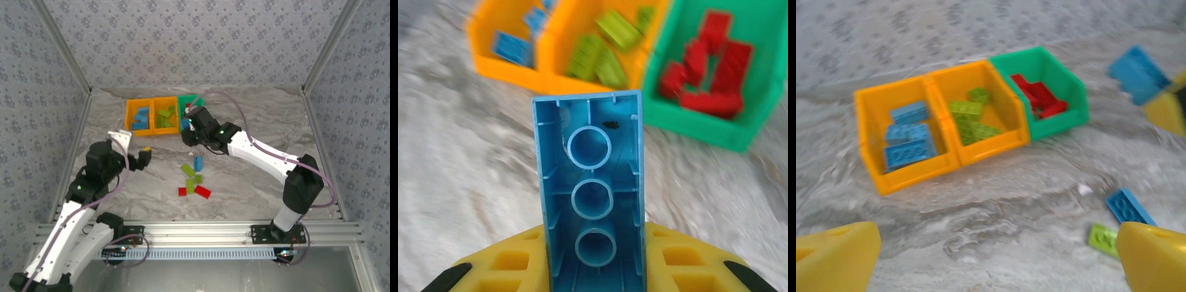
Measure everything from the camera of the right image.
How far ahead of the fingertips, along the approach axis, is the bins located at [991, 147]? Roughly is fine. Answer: Around 27 centimetres
